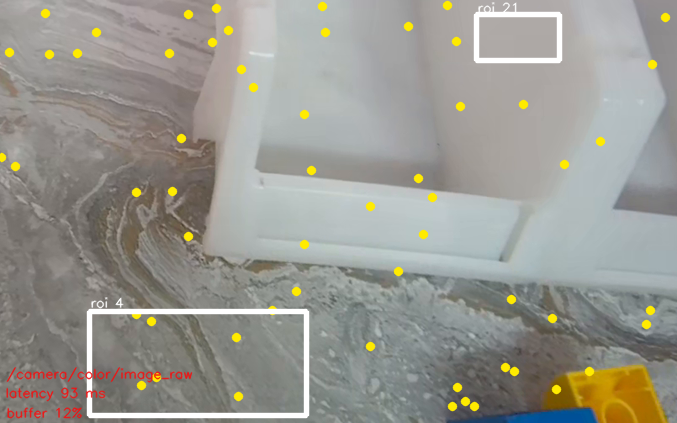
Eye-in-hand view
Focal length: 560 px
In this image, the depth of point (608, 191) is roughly 21.9 cm.
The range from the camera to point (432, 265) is 21.5 cm.
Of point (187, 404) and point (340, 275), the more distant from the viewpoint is point (340, 275).
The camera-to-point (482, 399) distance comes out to 24.1 cm.
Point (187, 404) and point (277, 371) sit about 3.5 cm from each other.
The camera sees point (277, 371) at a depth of 21.0 cm.
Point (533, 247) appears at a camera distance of 22.3 cm.
